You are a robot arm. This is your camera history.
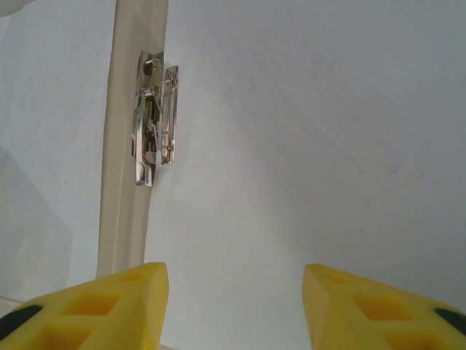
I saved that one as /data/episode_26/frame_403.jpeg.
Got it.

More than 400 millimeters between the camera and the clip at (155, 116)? no
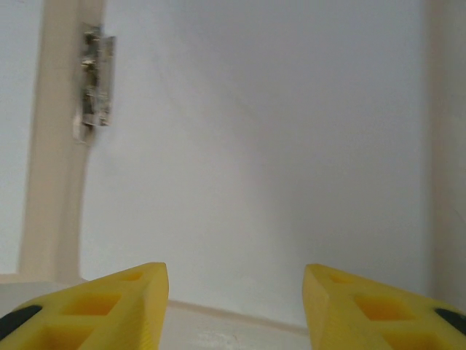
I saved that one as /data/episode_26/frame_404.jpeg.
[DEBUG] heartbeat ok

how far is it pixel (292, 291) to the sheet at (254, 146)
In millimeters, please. approximately 80 millimeters
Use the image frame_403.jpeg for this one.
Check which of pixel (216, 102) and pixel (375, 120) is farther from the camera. pixel (216, 102)
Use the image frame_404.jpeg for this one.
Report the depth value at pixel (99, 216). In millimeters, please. approximately 210 millimeters
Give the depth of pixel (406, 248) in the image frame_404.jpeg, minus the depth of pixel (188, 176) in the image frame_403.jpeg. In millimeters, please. -64 millimeters
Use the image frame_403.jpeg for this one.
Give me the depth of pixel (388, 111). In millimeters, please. approximately 144 millimeters
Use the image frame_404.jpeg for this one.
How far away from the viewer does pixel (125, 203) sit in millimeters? approximately 200 millimeters
